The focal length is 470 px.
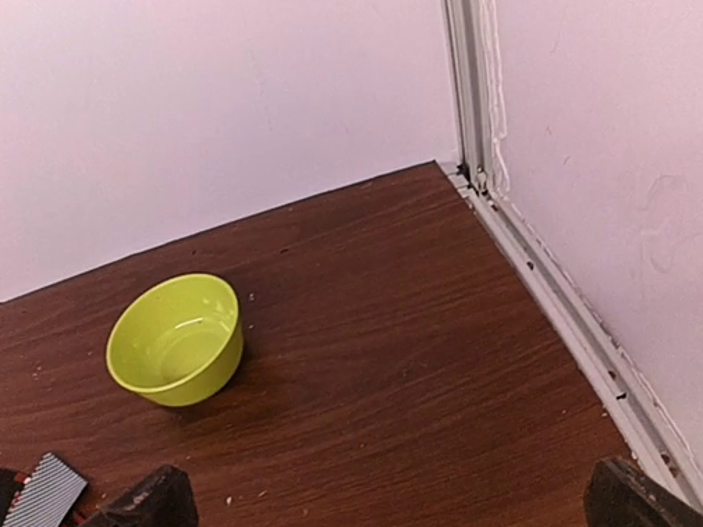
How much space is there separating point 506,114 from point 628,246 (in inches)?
8.08

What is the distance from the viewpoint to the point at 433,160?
20.36 inches

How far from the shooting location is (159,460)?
12.06 inches

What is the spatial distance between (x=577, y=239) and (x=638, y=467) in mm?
207

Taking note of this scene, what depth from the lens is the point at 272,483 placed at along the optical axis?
0.280 m

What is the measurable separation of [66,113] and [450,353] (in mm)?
430

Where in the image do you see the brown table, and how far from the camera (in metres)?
(390, 371), 0.326 metres

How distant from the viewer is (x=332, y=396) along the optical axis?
0.321 metres

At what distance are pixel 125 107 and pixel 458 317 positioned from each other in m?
0.372

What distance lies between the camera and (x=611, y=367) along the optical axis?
325 mm

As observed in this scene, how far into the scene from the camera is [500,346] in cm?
31.9

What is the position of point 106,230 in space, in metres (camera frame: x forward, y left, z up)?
(0.497, 0.283, 0.036)

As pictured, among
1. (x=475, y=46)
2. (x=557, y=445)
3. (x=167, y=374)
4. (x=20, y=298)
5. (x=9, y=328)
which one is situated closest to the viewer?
(x=557, y=445)

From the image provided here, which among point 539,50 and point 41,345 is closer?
point 539,50

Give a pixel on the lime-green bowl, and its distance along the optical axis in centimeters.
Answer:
(176, 339), 37.3 centimeters

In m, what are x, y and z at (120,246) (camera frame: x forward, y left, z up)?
(0.514, 0.273, 0.017)

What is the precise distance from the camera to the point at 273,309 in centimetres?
39.8

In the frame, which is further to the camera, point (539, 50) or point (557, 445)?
point (539, 50)

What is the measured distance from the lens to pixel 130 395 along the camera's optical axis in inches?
14.09
